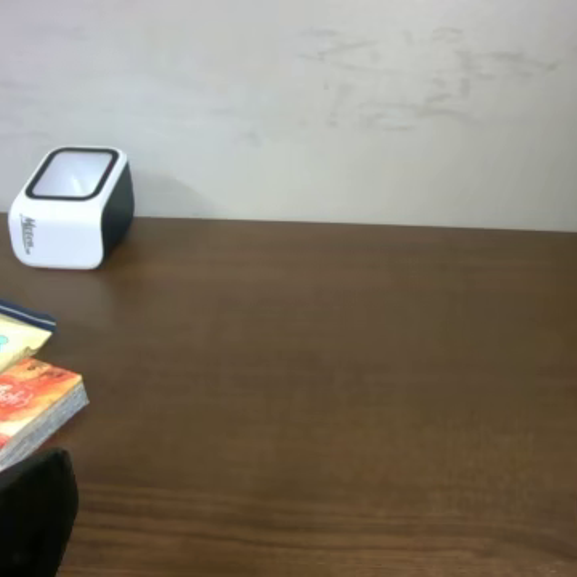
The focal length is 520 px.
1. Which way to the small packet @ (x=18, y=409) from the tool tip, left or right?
Looks like left.
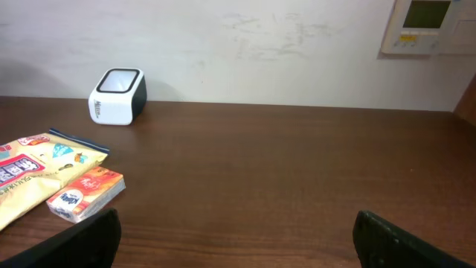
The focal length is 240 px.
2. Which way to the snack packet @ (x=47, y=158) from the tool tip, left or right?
Looks like left.
